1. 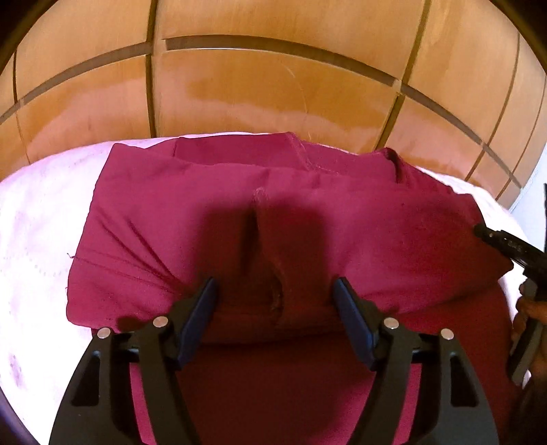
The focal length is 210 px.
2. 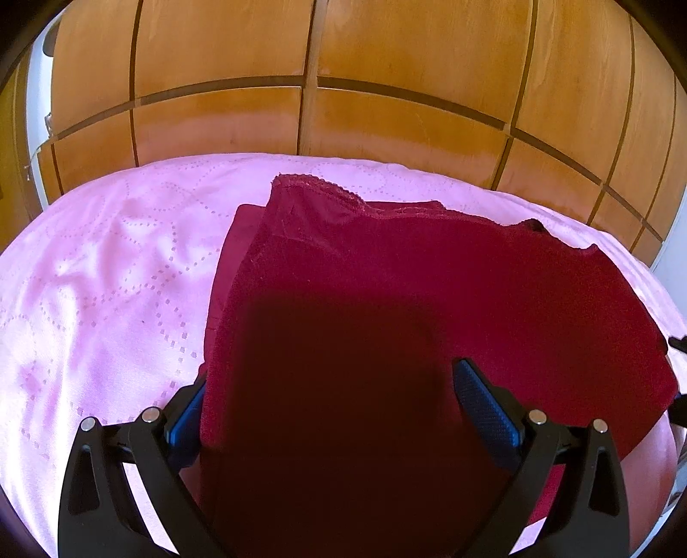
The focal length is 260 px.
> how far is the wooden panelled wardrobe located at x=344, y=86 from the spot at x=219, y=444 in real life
That's roughly 0.51 metres.
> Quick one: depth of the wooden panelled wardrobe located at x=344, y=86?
Somewhere near 0.37 metres.
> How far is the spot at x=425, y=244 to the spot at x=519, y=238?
~0.10 metres
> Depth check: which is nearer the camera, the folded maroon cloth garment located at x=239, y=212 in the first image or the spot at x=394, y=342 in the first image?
The spot at x=394, y=342 in the first image sits closer.
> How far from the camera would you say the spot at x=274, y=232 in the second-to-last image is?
Looks like 0.14 metres.
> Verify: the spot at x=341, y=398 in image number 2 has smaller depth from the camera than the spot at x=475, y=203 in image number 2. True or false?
True
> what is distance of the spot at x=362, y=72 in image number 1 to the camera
About 0.25 metres.
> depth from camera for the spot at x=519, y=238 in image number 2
That's 0.19 metres.
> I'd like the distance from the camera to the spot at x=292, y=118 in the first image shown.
About 0.32 metres from the camera.
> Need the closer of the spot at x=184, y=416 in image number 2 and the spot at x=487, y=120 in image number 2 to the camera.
the spot at x=184, y=416 in image number 2
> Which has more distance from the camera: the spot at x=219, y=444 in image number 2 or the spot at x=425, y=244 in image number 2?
the spot at x=425, y=244 in image number 2
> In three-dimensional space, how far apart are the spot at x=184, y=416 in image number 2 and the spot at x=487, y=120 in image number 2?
Around 0.59 metres, point to point.
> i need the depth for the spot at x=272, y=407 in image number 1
0.08 metres, roughly.
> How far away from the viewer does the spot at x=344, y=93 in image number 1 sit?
Looks like 0.28 metres.
